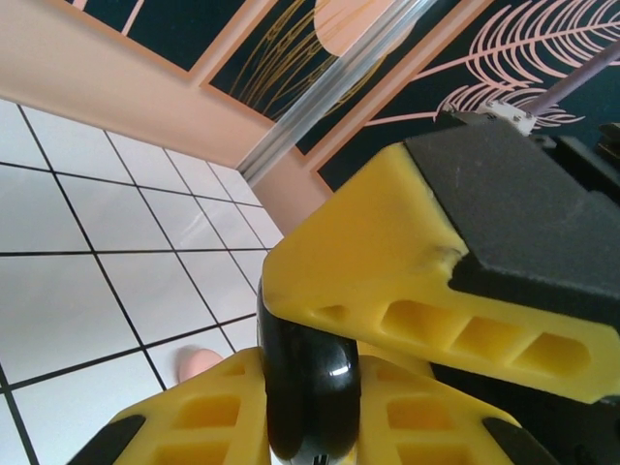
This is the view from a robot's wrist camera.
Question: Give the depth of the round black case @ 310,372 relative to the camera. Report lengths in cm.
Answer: about 6.9 cm

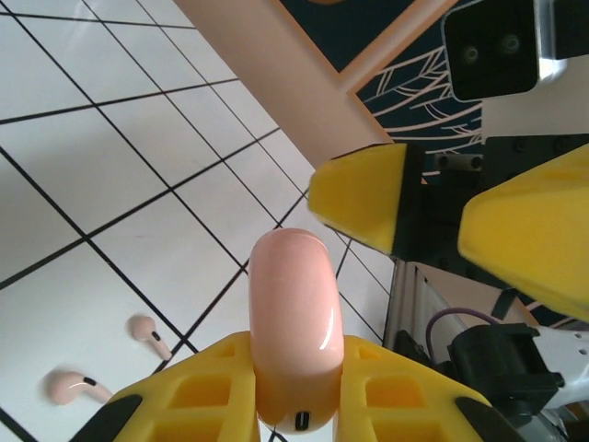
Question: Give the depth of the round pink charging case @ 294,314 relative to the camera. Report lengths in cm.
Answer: about 7.2 cm

